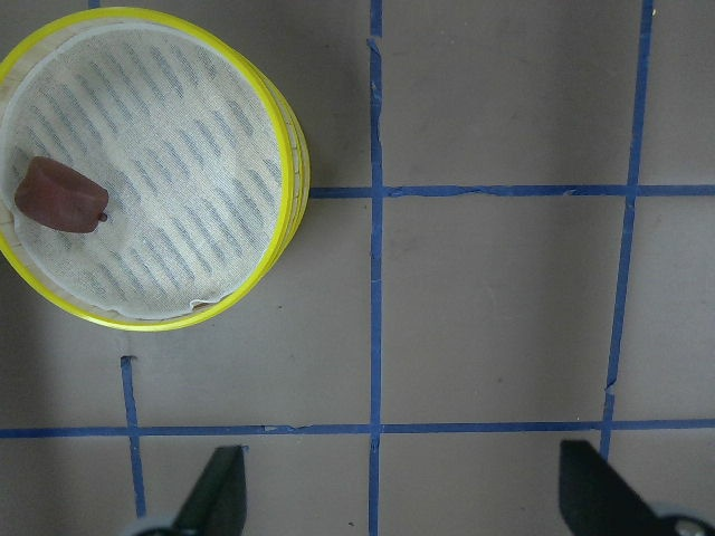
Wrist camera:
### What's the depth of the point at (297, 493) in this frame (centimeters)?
I'd estimate 54.4 cm.

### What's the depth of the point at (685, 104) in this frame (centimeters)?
I'd estimate 46.7 cm.

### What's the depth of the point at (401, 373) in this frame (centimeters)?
I'd estimate 51.7 cm.

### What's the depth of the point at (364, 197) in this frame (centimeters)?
I'd estimate 48.1 cm.

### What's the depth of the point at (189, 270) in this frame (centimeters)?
I'd estimate 40.2 cm.

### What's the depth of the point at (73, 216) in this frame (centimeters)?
I'd estimate 37.0 cm.

